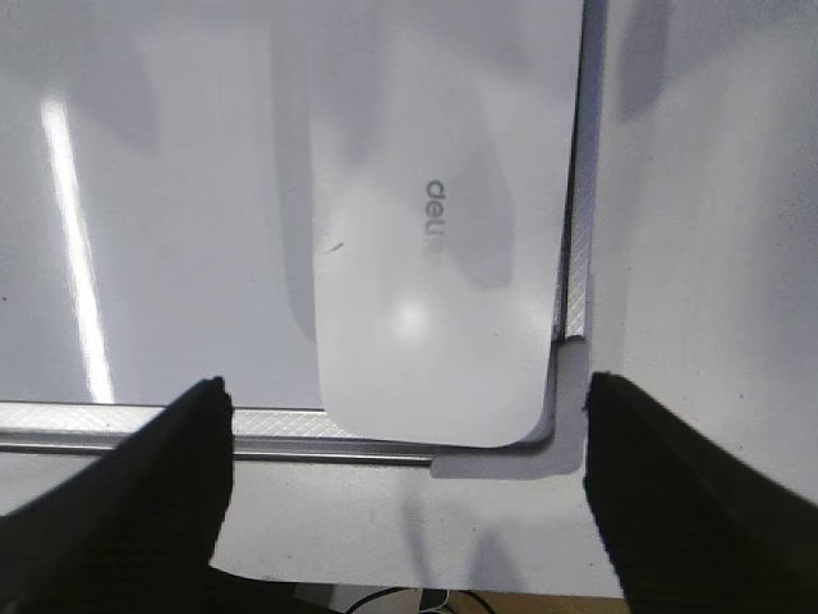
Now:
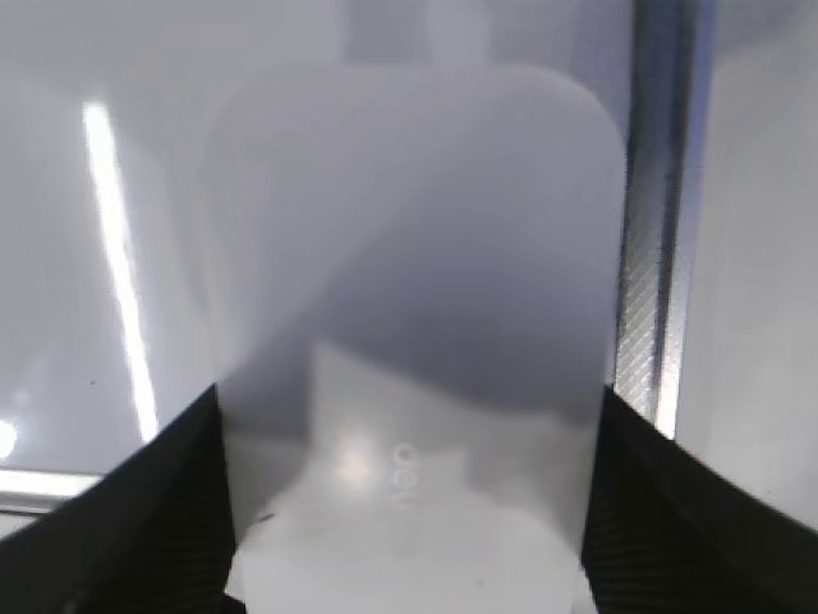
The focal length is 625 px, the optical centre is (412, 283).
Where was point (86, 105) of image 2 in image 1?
out of view
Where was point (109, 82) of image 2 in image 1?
out of view
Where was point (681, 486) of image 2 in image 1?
on the gripper
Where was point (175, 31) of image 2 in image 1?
out of view
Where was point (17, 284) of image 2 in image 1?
out of view
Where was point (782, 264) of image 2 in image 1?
[681, 162]
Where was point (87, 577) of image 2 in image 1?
on the gripper
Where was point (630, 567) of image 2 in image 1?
on the gripper
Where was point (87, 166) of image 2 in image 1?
out of view
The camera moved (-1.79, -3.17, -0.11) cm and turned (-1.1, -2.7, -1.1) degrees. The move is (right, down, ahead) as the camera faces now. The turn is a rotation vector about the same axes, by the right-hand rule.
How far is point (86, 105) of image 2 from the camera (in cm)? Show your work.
Same point in image 1: out of view, so can't triangulate
Depth by eye ~ 19.2 cm
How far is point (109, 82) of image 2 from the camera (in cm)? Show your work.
Same point in image 1: out of view, so can't triangulate
Depth by eye ~ 18.9 cm
